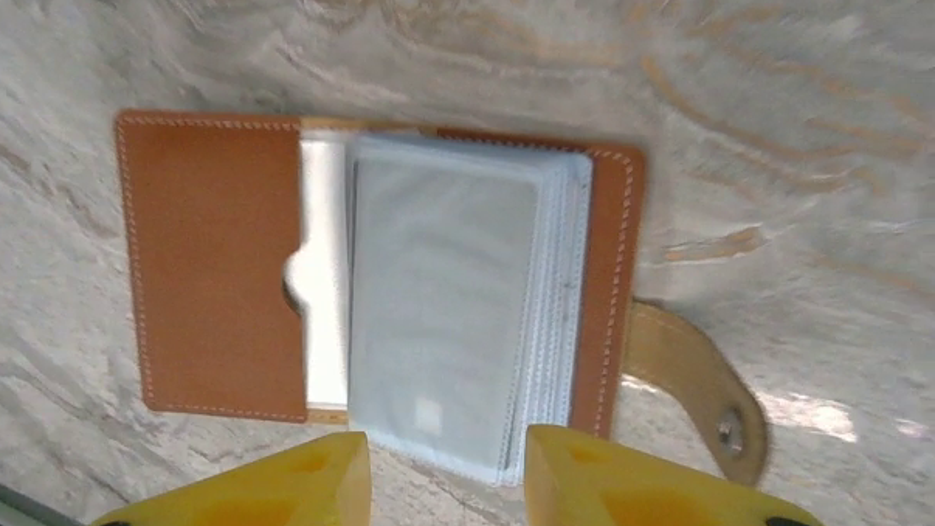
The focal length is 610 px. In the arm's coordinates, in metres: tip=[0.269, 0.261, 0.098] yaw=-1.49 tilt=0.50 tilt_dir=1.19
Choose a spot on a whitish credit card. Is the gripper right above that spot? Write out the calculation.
Whitish credit card: pixel (323, 204)
Going straight down, the gripper lands at: (570, 302)
Offset right in the image ≈ -0.074 m
Offset up in the image ≈ 0.022 m
Image right, in the arm's axes = (cos(yaw), sin(yaw)) = (cos(-1.49), sin(-1.49)) = (0.081, -0.997)
Image up, in the arm's axes = (-sin(yaw), cos(yaw)) = (0.997, 0.081)
Move = offset right * image right + offset up * image up = -0.074 * (0.081, -0.997) + 0.022 * (0.997, 0.081) = (0.016, 0.076) m
Target = tip + move = (0.269, 0.261) + (0.016, 0.076) = (0.285, 0.337) m
Length of the move = sqrt(0.016^2 + 0.076^2) = 0.078 m
Lined up (within 0.02 m)? 0.078 >= 0.02, so no
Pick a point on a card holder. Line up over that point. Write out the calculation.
Card holder: pixel (214, 266)
Going straight down, the gripper lands at: (570, 302)
Offset right in the image ≈ -0.110 m
Offset up in the image ≈ 0.002 m
Image right, in the arm's axes = (cos(yaw), sin(yaw)) = (cos(-1.49), sin(-1.49)) = (0.081, -0.997)
Image up, in the arm's axes = (-sin(yaw), cos(yaw)) = (0.997, 0.081)
Move = offset right * image right + offset up * image up = -0.110 * (0.081, -0.997) + 0.002 * (0.997, 0.081) = (-0.007, 0.110) m
Target = tip + move = (0.269, 0.261) + (-0.007, 0.110) = (0.262, 0.371) m
Length of the move = sqrt((-0.007)^2 + 0.110^2) = 0.110 m
Already lined up (within 0.02 m)? 0.110 >= 0.02, so no
